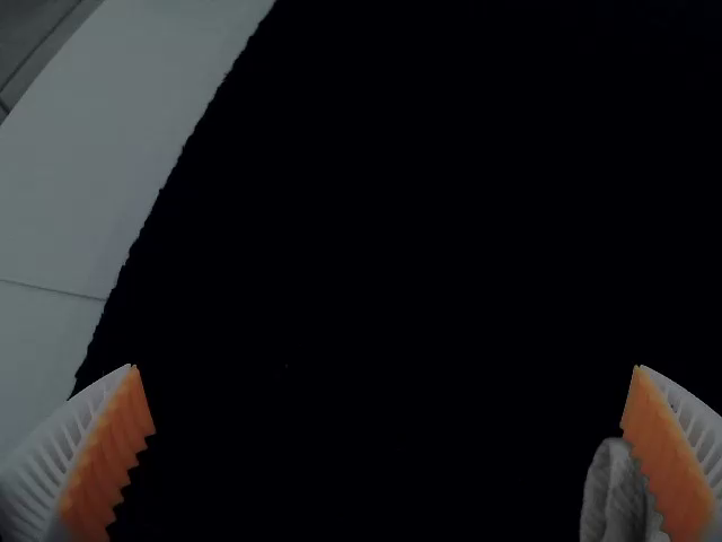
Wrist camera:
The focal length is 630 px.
In camera coordinates, the spot at (108, 425) has a depth of 99 mm.
The range from the camera to the spot at (102, 105) is 398 mm.
Of the spot at (157, 23) and the spot at (99, 160), nearest the camera position is the spot at (99, 160).
